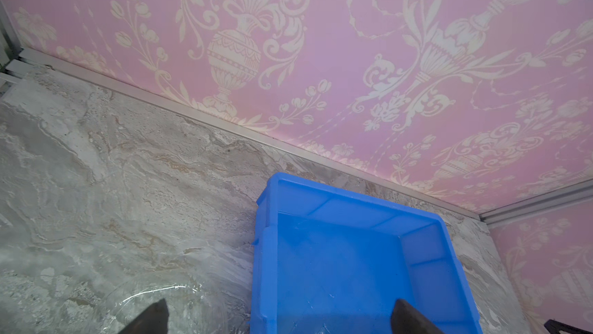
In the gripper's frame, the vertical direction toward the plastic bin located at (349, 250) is down.
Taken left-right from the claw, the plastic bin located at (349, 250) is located 13cm to the right.
